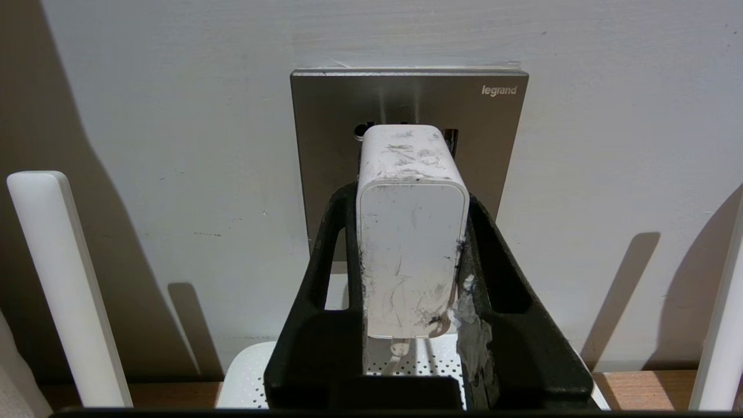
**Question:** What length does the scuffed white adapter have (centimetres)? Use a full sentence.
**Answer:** The overall length of the scuffed white adapter works out to 7.3cm.

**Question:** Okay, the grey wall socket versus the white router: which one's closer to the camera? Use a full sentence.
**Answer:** For the grey wall socket versus the white router, closer to the camera is the grey wall socket.

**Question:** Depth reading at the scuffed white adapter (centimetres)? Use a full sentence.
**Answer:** The depth at the scuffed white adapter is 11.2cm.

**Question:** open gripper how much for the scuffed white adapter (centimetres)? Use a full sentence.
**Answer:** To grasp the scuffed white adapter, the gripper must open about 3.2cm.

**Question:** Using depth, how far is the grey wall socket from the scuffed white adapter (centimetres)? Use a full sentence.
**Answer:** The Euclidean distance from the grey wall socket to the scuffed white adapter measures 6.7cm.

